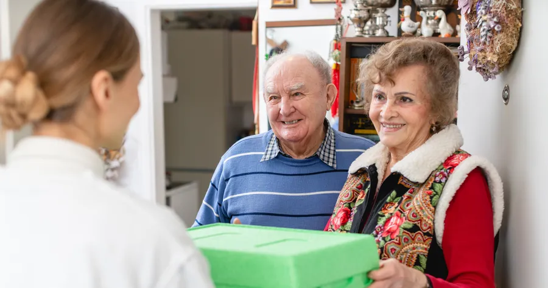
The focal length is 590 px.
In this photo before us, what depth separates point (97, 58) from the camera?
0.84 m

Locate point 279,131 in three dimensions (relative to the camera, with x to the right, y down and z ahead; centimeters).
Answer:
(2, -4, 199)

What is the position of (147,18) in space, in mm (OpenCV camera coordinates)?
(-958, -951, 4445)

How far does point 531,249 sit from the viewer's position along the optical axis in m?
1.27

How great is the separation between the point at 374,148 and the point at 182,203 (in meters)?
3.93

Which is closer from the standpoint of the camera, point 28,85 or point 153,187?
point 28,85

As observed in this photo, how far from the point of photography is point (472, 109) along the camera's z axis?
6.20 ft

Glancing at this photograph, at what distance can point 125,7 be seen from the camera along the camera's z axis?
4488 millimetres

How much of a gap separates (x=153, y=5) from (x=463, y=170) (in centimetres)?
358

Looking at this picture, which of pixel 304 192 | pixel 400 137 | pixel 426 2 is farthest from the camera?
pixel 426 2

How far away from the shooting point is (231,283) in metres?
1.03

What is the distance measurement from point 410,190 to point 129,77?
0.73 meters

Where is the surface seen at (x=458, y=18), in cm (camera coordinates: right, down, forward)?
(116, -79, 368)

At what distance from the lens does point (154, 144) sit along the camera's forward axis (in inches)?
178

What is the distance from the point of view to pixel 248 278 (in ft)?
3.30

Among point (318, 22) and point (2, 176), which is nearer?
point (2, 176)

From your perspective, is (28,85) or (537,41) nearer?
(28,85)

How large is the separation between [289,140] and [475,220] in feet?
2.68

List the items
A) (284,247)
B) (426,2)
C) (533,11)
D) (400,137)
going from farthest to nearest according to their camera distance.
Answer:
(426,2)
(400,137)
(533,11)
(284,247)

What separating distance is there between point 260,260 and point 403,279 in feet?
1.06

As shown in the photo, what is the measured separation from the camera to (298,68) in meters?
2.00

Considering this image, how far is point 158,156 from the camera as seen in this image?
15.1 ft

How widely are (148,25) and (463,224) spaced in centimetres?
363
